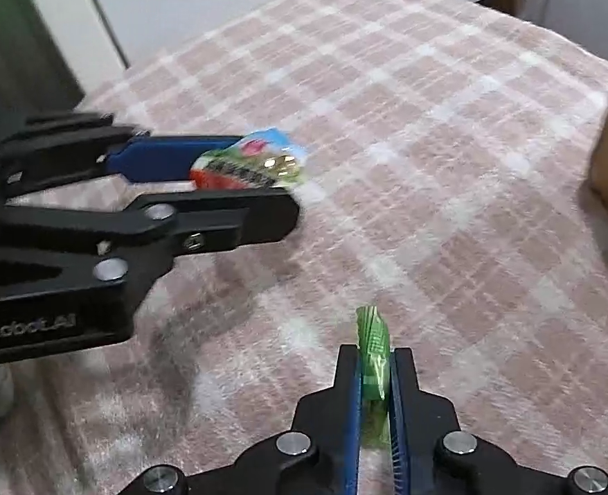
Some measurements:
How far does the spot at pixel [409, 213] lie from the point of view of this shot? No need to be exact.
17cm
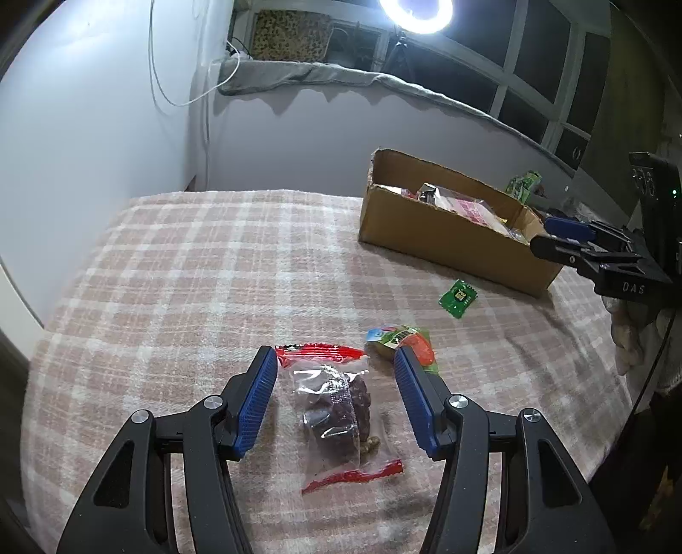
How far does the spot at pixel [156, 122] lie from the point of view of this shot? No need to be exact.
32cm
